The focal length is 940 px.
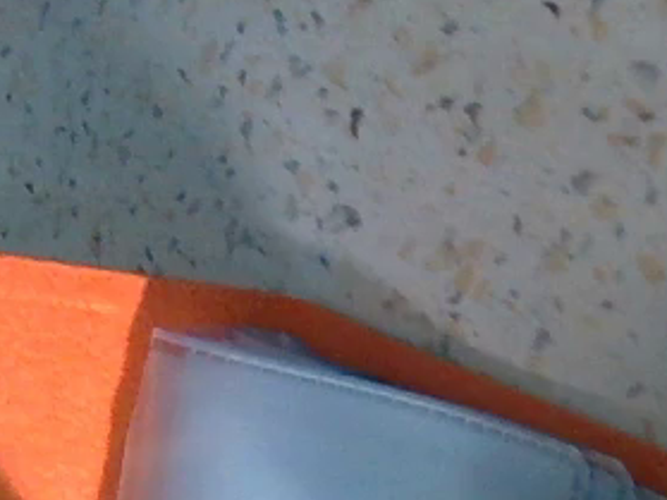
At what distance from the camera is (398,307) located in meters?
0.111

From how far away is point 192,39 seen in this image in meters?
0.141

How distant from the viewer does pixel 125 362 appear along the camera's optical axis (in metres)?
0.127

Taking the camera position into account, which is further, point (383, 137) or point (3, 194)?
point (3, 194)

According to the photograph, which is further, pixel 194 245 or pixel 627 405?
pixel 194 245

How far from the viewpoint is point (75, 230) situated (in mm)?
160

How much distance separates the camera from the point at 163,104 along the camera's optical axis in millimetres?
145

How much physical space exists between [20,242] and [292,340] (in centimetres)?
7.6

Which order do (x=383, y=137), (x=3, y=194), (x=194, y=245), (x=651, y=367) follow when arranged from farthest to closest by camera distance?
(x=3, y=194) > (x=194, y=245) > (x=383, y=137) > (x=651, y=367)

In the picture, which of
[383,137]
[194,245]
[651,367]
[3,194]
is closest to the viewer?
[651,367]

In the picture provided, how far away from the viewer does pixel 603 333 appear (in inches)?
3.60

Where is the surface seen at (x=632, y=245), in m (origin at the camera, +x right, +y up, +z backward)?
(0.030, 0.001, -0.090)

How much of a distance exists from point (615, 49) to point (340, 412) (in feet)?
0.157

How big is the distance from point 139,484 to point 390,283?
0.141ft

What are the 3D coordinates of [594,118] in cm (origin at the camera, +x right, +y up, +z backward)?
(2.7, 1.3, -9.4)

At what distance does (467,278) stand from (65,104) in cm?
8.8

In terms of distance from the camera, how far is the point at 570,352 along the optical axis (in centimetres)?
9.4

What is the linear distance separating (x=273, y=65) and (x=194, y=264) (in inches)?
1.20

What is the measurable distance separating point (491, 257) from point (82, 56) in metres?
0.088

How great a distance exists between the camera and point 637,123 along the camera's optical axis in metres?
0.091

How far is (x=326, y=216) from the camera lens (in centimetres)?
12.0

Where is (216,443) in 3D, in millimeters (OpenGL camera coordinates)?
(-13, -23, -111)
